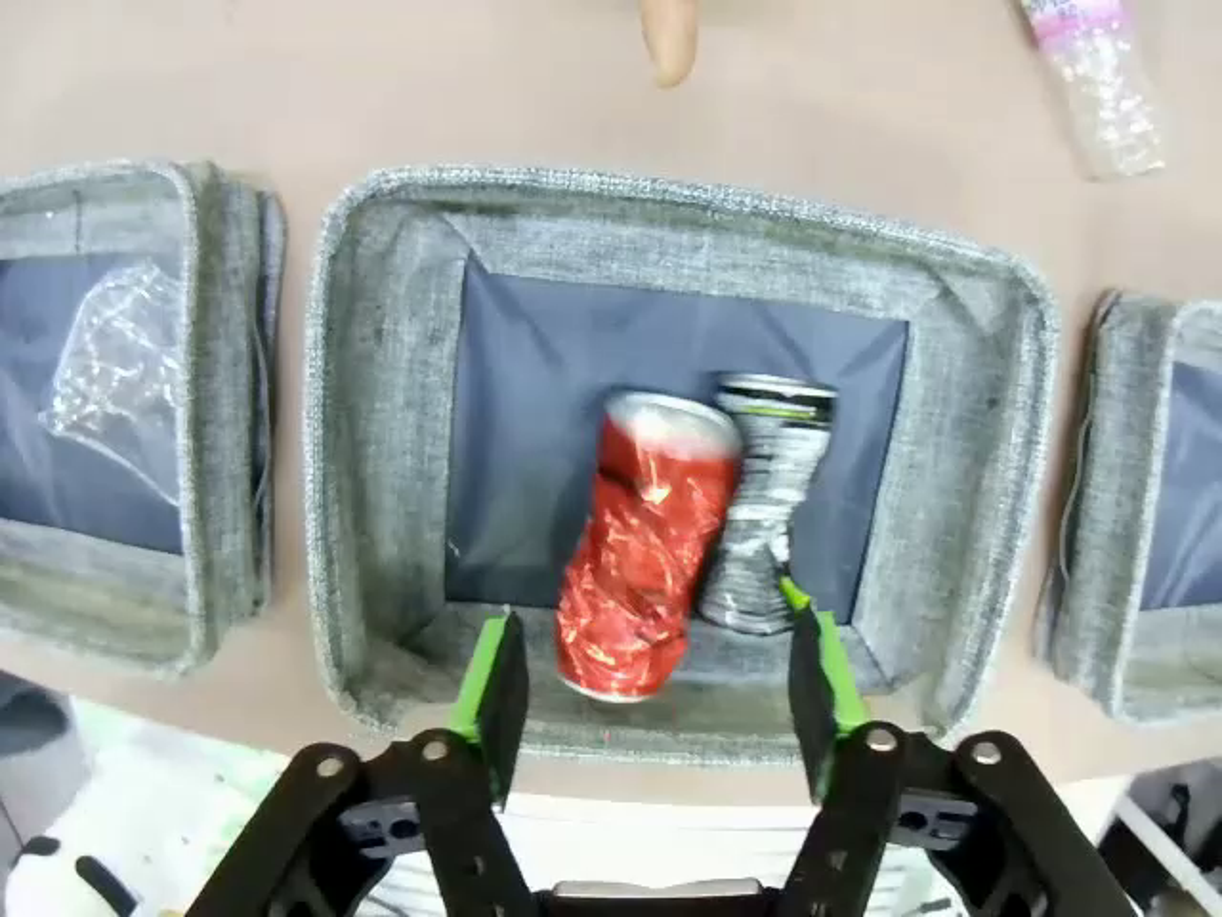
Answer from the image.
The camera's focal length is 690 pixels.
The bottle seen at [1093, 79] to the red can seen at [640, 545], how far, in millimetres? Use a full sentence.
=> The bottle seen at [1093, 79] and the red can seen at [640, 545] sit about 329 millimetres from each other.
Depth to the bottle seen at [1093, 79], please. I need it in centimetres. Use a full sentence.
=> The bottle seen at [1093, 79] has a depth from the camera of 25.3 centimetres.
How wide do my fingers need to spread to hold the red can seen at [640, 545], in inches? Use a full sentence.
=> Width-wise, the red can seen at [640, 545] comes in at 1.9 inches.
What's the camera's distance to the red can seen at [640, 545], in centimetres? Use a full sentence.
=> The depth of the red can seen at [640, 545] is 25.9 centimetres.
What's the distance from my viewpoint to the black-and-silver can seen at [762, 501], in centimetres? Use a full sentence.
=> The camera is separated from the black-and-silver can seen at [762, 501] by 27.9 centimetres.
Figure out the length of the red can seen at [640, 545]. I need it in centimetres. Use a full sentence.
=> Based on the photo, the length of the red can seen at [640, 545] is estimated at 12.7 centimetres.
